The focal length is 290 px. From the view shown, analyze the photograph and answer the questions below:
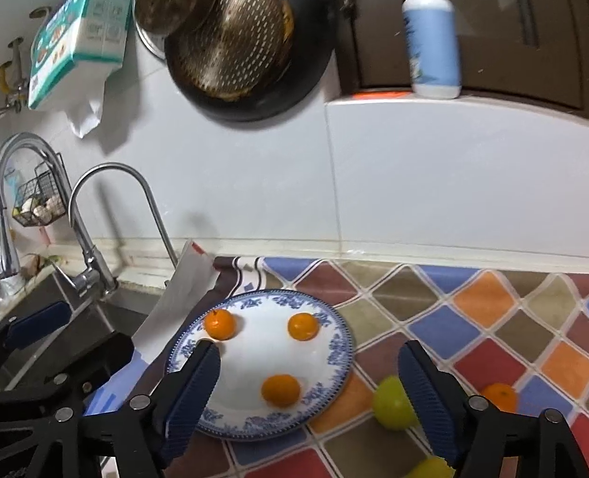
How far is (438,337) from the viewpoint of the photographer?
288mm

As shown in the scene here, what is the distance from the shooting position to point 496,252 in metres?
0.317

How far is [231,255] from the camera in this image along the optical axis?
0.459 m

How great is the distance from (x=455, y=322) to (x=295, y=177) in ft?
0.900

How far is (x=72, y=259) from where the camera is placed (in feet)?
2.358

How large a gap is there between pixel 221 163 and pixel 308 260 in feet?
0.620

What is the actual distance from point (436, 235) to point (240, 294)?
28.2 centimetres

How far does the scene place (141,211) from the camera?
518mm

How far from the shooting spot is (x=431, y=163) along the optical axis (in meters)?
0.304

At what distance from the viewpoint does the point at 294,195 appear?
38.9 centimetres

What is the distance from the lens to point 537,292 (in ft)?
0.901

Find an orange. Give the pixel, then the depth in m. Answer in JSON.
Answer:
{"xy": [500, 397], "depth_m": 0.172}

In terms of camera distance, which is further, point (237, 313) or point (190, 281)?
point (190, 281)

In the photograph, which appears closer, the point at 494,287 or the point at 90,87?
the point at 494,287

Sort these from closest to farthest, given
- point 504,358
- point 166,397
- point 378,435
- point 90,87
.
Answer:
1. point 166,397
2. point 378,435
3. point 504,358
4. point 90,87

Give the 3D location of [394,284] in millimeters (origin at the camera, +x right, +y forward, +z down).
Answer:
(129, 356, 58)

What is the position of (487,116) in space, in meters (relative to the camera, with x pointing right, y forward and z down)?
(0.211, 0.251, -0.143)

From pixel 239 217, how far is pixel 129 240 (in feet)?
1.046
